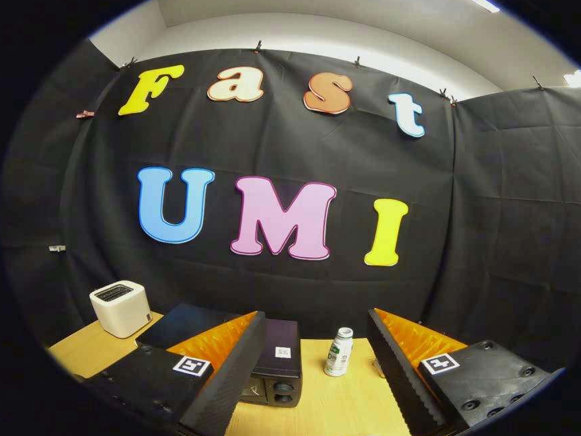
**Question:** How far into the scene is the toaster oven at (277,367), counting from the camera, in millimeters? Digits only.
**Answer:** 315

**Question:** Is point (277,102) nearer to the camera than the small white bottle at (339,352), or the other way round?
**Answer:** small white bottle at (339,352)

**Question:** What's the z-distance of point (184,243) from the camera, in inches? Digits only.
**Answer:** 29.9

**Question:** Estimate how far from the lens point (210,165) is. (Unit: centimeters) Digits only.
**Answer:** 76.8

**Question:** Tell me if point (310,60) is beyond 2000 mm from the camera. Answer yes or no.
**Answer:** No.

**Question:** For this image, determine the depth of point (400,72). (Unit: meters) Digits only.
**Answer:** 0.856

